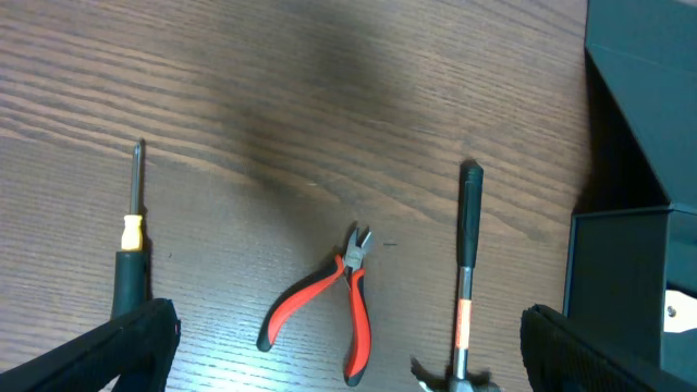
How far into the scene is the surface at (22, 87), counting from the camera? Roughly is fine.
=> Approximately 9 in
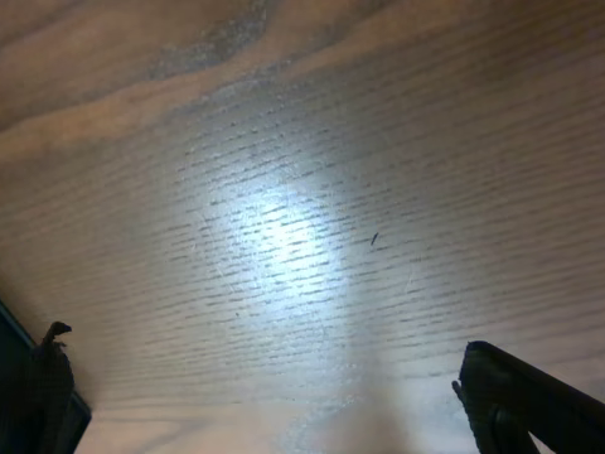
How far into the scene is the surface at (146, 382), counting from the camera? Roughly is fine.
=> Approximately 9 in
